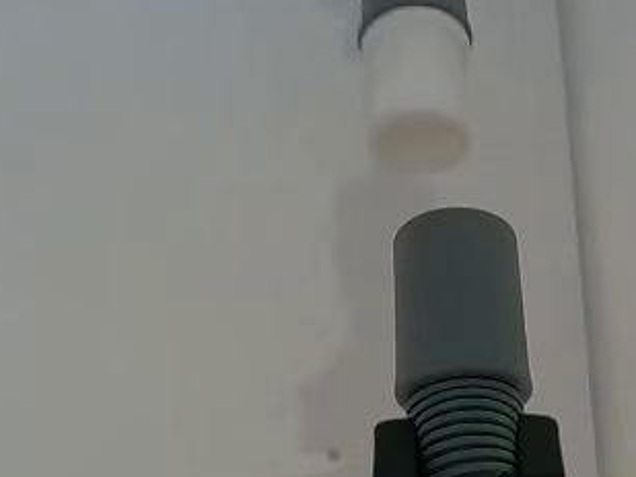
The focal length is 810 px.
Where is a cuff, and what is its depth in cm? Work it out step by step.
Pixel: (457, 303)
Opposite edges: (395, 309), (521, 303)
Apparent size = sqrt((521 - 395)^2 + (309 - 303)^2) = 126 px
Physical size: about 2.8 cm
Depth = focal length * physical size / apparent size = 810 * 2.8 / 126 = 18.0 cm
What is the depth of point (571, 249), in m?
0.437
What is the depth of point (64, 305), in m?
0.334
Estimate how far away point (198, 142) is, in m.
0.373
